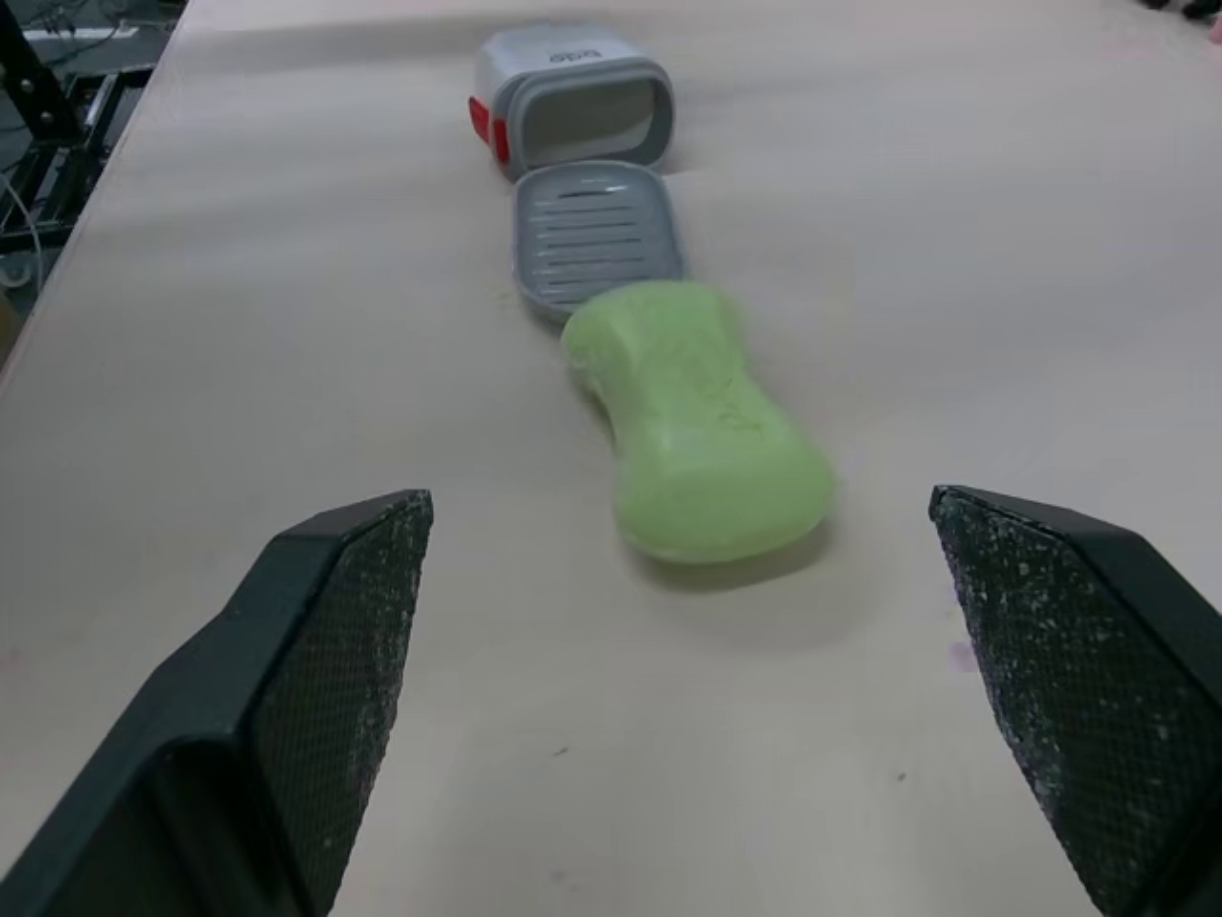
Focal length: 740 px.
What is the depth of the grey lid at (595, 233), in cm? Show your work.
Physical span ≈ 5.9 cm
Edges: (515, 254), (671, 215)
Apparent span = sqrt((671 - 515)^2 + (254 - 215)^2) = 161 px
Depth = focal length * physical span / apparent span = 740 * 5.9 / 161 = 27.1 cm
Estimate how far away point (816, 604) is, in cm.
17.1
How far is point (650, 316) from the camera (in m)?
0.20
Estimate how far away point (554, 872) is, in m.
0.12
